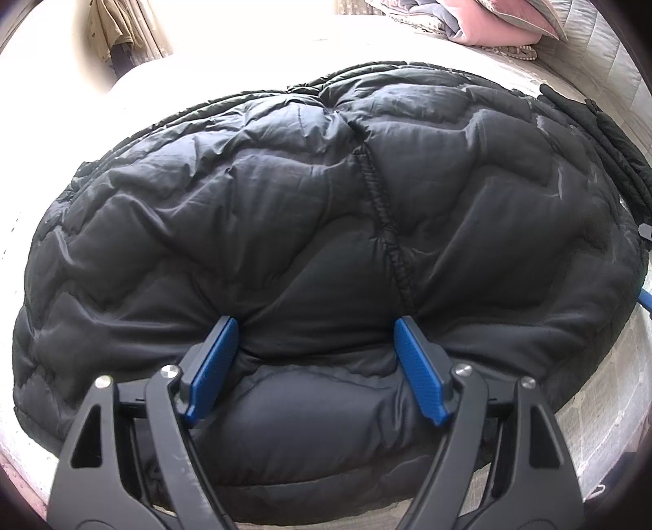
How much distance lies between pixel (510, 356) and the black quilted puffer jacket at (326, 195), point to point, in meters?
0.115 m.
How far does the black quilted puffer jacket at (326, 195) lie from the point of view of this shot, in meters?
0.109 m.
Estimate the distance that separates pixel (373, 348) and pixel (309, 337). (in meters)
0.030 m.
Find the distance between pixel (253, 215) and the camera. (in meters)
0.110 m.
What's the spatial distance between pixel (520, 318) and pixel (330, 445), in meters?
0.110 m.
